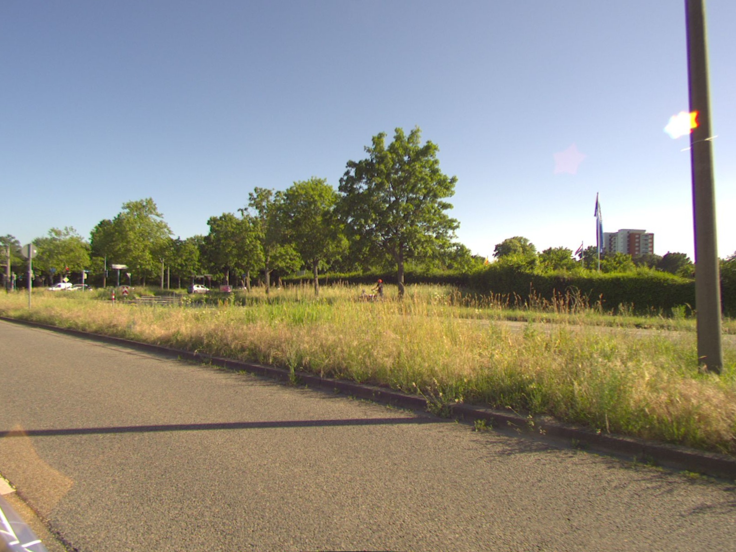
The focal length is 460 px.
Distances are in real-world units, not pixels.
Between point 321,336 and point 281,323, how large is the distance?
1.07 meters

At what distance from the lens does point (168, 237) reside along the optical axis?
222 feet

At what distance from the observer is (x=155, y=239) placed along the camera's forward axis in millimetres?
64384

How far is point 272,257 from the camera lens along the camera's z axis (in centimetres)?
4647

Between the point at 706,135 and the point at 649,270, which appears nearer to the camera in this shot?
the point at 706,135

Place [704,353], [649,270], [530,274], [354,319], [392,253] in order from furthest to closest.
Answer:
[392,253] → [530,274] → [649,270] → [354,319] → [704,353]

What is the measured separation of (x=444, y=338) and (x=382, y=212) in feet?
87.8

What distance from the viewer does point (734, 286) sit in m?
21.6

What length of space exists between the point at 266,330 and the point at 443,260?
25099 mm

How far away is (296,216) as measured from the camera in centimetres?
3900

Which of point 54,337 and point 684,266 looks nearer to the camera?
point 54,337

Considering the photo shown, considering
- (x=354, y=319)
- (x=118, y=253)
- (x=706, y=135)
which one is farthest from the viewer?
(x=118, y=253)

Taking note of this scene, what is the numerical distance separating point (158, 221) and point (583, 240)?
56120mm

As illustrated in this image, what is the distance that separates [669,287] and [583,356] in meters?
21.0

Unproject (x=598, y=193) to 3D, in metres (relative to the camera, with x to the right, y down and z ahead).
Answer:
(16.76, -5.81, 33.77)

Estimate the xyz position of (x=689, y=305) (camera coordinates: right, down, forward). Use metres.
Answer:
(15.71, 1.41, 22.80)

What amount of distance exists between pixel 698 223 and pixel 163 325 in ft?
35.5

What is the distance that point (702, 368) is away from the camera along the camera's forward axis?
199 inches

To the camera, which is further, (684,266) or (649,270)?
(684,266)

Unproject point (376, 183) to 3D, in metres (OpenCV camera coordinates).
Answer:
(0.59, -5.97, 30.50)

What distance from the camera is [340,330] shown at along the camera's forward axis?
8.00 metres

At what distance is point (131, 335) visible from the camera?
36.3ft

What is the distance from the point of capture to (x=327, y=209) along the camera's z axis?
34.3m
